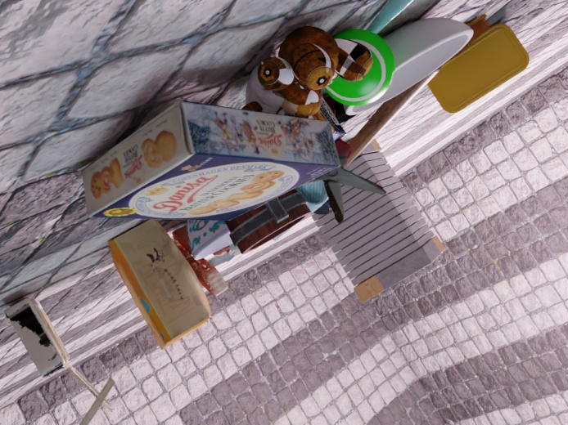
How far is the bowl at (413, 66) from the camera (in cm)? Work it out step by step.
Endpoints: (346, 110), (471, 28)
Real span ≈ 15.2 cm
Span in pixels = √((471 − 346)² + (110 − 28)²) = 149 px
Focal length ≈ 750 px
Depth = focal length × real span ÷ span in pixels = 750 × 15.2 ÷ 149 = 76.5 cm
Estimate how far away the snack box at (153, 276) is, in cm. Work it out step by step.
Endpoints: (130, 228), (189, 332)
Real span ≈ 15.9 cm
Span in pixels = √((189 − 130)² + (332 − 228)²) = 120 px
Depth = focal length × real span ÷ span in pixels = 750 × 15.9 ÷ 120 = 99.4 cm
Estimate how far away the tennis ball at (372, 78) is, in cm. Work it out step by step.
Endpoints: (359, 29), (359, 106)
Real span ≈ 6.6 cm
Span in pixels = 106 − 29 = 77 px
Depth = focal length × real span ÷ span in pixels = 750 × 6.6 ÷ 77 = 64.3 cm
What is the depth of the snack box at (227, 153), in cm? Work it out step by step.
Endpoints: (88, 164), (340, 164)
Real span ≈ 19.4 cm
Span in pixels = 340 − 88 = 252 px
Depth = focal length × real span ÷ span in pixels = 750 × 19.4 ÷ 252 = 57.7 cm
